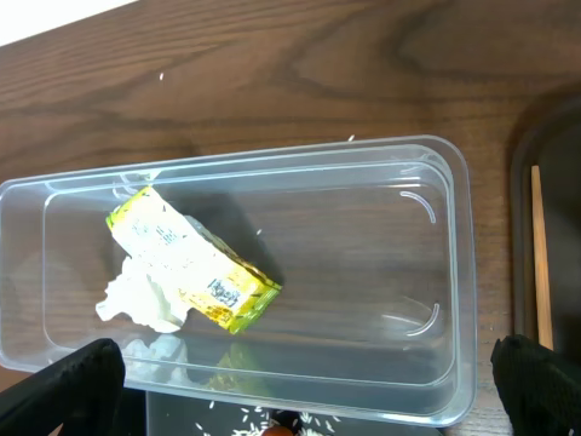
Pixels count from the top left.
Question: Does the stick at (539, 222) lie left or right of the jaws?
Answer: For the stick at (539, 222), it's right.

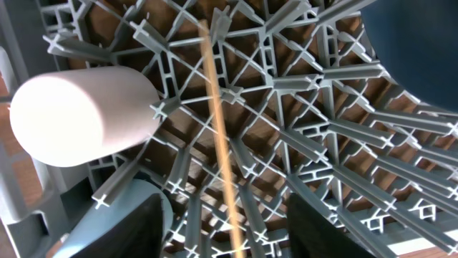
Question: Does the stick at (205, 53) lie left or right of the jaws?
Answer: For the stick at (205, 53), it's left.

